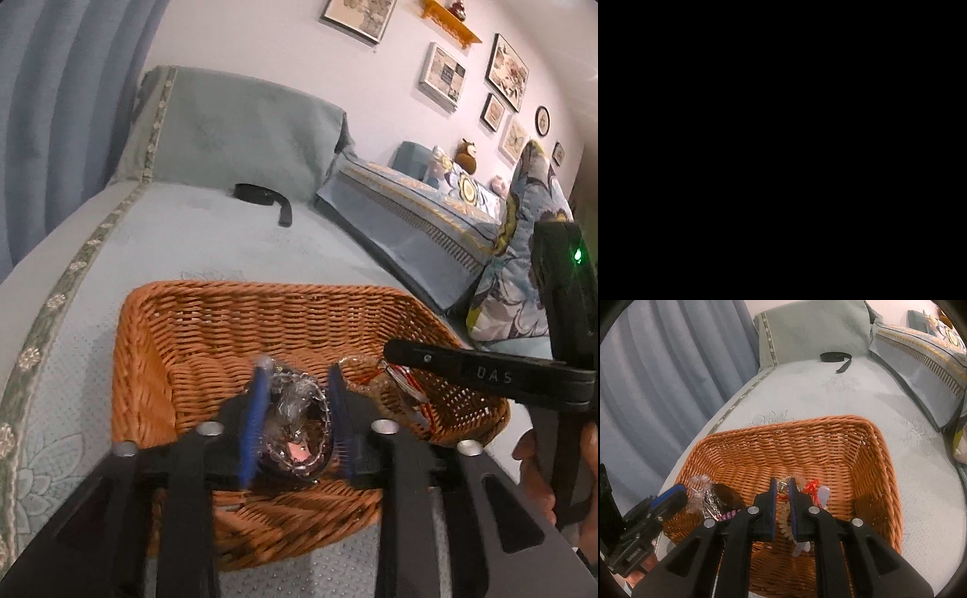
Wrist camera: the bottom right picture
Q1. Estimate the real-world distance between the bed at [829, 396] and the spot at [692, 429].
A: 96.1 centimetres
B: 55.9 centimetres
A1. B

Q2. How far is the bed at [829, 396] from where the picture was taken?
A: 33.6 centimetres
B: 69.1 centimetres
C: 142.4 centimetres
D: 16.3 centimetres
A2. A

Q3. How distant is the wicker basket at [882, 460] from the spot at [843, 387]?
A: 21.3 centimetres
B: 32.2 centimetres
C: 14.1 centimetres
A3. B

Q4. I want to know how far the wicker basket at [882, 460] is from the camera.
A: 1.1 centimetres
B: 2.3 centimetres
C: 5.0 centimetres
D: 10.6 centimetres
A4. D

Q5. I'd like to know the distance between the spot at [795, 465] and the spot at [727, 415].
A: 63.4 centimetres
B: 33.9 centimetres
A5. B

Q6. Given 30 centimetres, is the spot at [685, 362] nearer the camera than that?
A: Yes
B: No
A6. B

